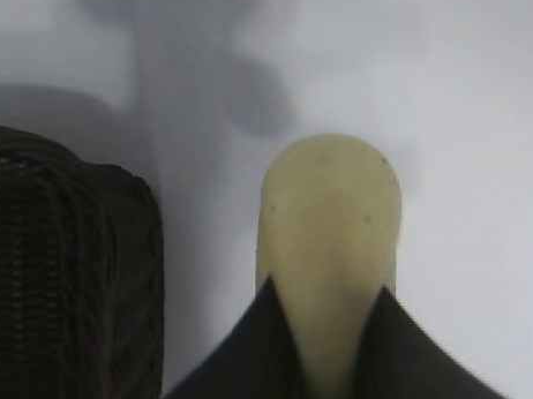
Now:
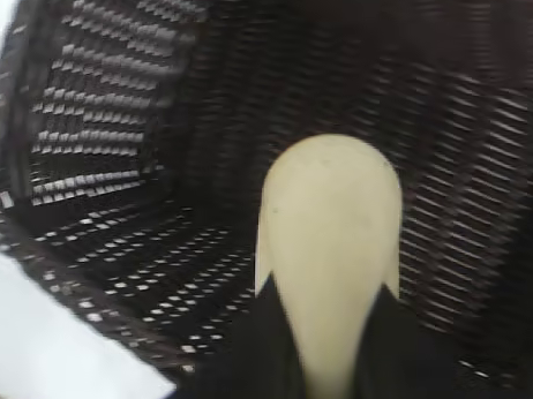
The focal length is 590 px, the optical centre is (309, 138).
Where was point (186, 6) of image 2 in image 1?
out of view
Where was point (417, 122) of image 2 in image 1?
[3, 233]
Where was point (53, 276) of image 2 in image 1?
out of view
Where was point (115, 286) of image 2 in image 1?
out of view
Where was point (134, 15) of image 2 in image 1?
out of view
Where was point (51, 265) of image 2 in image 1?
out of view
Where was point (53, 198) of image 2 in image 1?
out of view
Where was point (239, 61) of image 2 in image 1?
out of view
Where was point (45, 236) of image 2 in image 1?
out of view
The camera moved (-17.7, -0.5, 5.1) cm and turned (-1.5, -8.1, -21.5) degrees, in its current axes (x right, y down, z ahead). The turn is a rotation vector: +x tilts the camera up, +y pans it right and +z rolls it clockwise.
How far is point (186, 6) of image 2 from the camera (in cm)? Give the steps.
Same point in image 1: out of view, so can't triangulate
Depth by eye ≈ 32.6 cm
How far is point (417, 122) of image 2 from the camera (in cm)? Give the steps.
Same point in image 1: (3, 233)
Lens distortion: small
Without the rotation = (3, 233) rotated by (1.5, 8.1, 21.5) degrees = (91, 116)
Disparity in x = 91 - 417 = -326 px
Pixels from centre = 91 - 309 = -218 px
Depth = (focal length · move right - pixels from centre · move ahead) / disparity = (590 · (-17.7) - (-218) · 5.1) / (-326) = (-10443 - (-1111.8)) / (-326) = -9331.2 / (-326) = 28.6 cm
